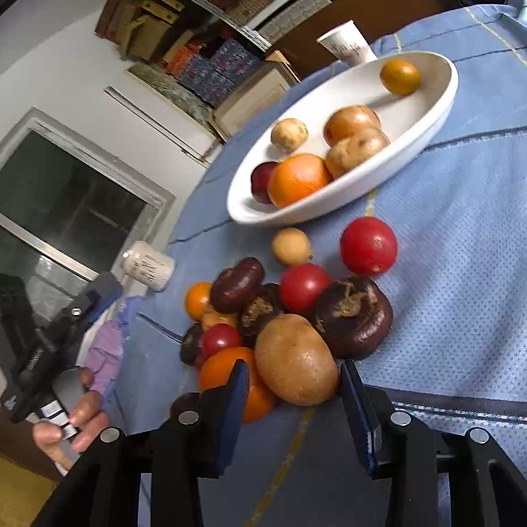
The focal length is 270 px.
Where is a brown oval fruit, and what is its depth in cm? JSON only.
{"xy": [295, 358], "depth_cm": 10.7}
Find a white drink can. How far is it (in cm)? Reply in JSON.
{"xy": [147, 266], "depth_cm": 40.2}
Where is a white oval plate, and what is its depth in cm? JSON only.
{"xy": [381, 173], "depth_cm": 14.0}
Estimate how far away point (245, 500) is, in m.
0.13
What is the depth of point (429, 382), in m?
0.10
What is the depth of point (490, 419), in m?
0.07
